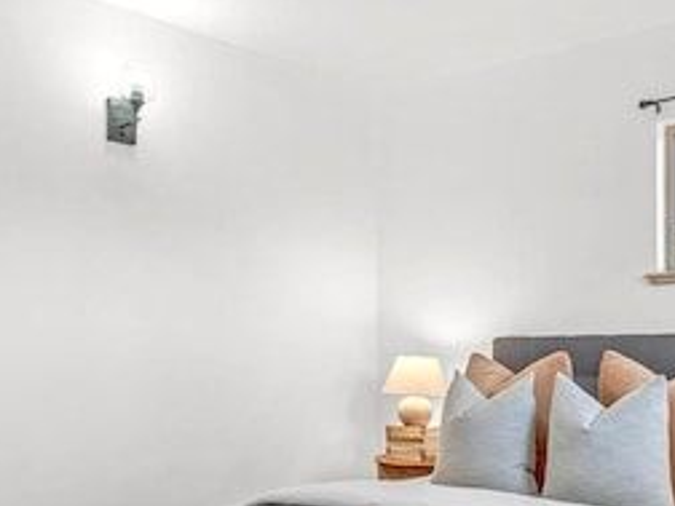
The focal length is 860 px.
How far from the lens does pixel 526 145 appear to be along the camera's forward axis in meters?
4.11

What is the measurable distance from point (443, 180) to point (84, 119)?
178 centimetres

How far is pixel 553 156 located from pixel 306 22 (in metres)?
1.25

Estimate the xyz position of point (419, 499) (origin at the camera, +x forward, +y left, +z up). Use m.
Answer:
(2.40, -0.24, -0.71)

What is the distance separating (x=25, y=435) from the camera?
10.6ft

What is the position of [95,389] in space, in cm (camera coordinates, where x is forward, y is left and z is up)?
(345, 96, -55)

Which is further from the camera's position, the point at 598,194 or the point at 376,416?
the point at 376,416

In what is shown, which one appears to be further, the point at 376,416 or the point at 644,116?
the point at 376,416

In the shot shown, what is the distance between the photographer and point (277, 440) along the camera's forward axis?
413cm

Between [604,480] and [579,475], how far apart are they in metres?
0.08

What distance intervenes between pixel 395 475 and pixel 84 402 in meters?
1.43

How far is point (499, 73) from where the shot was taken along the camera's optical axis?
14.0 ft

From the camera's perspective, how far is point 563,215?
3.93 meters

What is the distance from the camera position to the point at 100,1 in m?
3.61

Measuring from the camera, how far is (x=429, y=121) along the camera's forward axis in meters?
4.55

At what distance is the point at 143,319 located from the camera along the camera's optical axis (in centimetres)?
364

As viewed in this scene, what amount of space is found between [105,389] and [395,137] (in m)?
2.09

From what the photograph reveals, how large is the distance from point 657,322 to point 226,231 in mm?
1933

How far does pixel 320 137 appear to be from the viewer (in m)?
4.50

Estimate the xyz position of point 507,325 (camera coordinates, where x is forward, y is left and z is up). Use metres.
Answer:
(4.07, -0.82, -0.35)

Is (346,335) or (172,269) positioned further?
(346,335)
